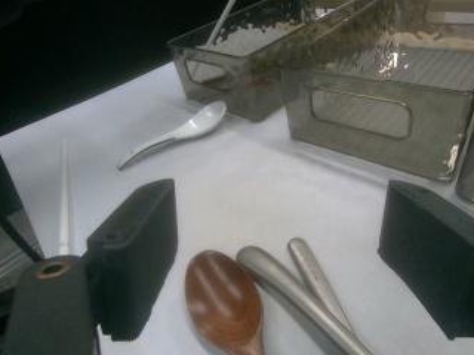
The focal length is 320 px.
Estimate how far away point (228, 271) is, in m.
0.196
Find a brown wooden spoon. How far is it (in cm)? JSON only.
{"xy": [224, 301], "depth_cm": 18.2}
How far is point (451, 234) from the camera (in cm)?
7.2
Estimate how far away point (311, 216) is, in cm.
24.4
